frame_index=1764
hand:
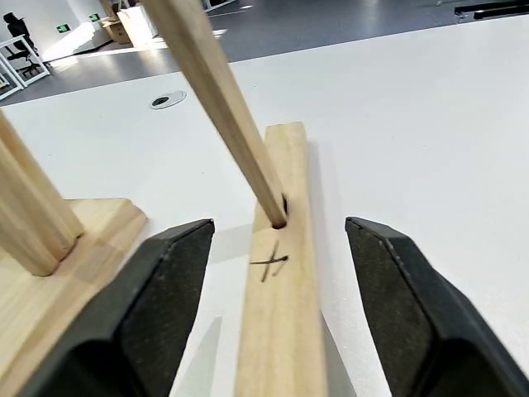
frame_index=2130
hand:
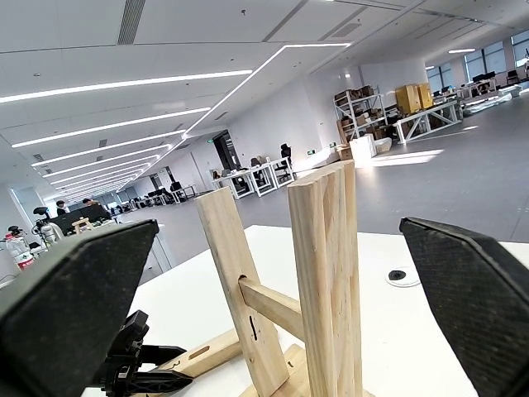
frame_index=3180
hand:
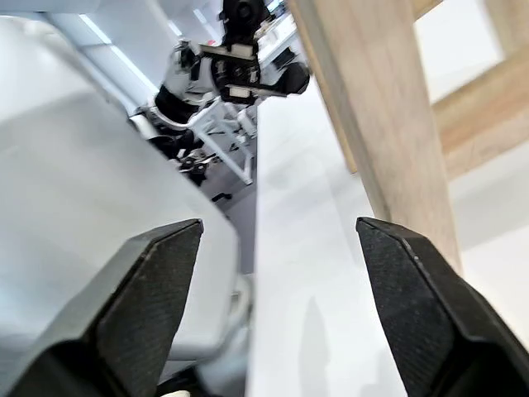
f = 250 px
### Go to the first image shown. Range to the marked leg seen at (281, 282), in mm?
118 millimeters.

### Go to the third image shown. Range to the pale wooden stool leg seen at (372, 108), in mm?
96 millimeters.

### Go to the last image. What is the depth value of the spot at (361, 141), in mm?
105 millimeters.

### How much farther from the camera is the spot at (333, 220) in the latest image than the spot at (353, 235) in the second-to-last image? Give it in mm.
124 millimeters.

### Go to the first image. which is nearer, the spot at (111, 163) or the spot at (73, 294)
The spot at (73, 294).

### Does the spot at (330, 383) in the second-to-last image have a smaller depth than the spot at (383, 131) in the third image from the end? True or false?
True.

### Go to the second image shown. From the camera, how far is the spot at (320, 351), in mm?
141 millimeters.

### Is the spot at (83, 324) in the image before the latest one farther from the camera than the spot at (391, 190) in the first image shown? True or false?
False.

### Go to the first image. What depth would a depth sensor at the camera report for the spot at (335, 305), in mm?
140 millimeters.

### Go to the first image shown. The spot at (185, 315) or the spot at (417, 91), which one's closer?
The spot at (185, 315).

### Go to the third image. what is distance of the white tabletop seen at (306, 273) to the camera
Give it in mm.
250 millimeters.

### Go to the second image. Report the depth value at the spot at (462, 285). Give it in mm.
66 millimeters.

